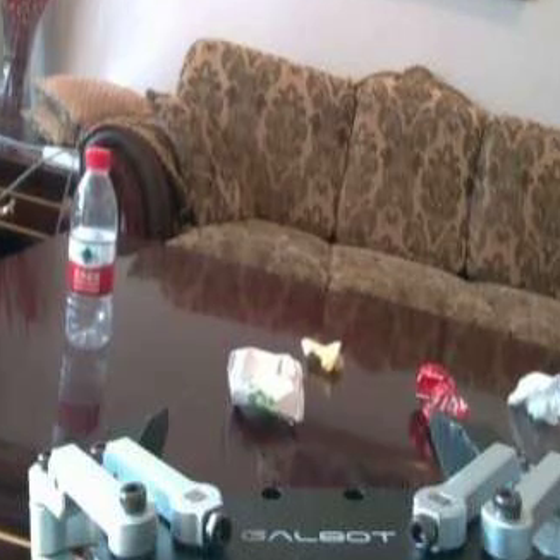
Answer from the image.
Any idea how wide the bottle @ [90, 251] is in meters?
0.06 metres

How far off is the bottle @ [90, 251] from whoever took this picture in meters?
0.75 metres

